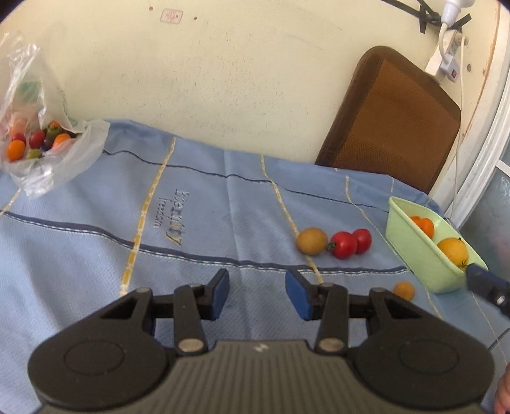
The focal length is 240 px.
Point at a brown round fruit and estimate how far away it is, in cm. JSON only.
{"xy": [312, 240], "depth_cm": 21.7}
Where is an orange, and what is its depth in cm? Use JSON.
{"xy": [402, 289], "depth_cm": 20.1}
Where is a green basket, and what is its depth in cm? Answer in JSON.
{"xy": [420, 253], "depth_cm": 24.9}
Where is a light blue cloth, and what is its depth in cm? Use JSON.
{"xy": [66, 243], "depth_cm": 13.5}
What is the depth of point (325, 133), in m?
0.420
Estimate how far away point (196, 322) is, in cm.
7.1
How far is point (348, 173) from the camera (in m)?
0.443
